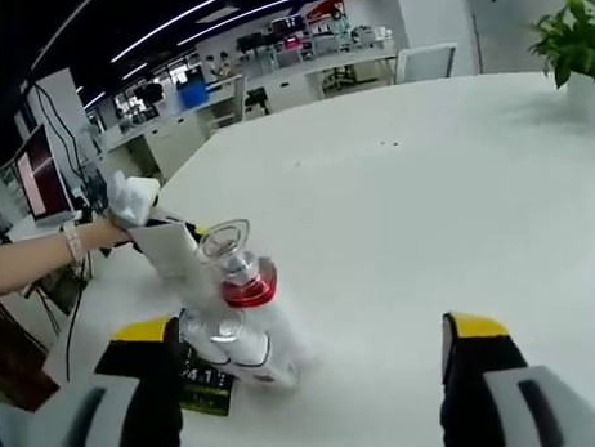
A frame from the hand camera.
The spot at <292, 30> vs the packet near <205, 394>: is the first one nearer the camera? no
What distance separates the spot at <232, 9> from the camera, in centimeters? The depth is 406 cm.
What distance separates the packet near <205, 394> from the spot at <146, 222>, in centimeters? About 25 cm, straight-line.
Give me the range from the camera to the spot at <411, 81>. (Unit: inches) Maybe 40 in.
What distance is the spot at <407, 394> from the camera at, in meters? The depth is 0.19 m.
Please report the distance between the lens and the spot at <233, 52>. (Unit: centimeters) I'd say 474 cm.
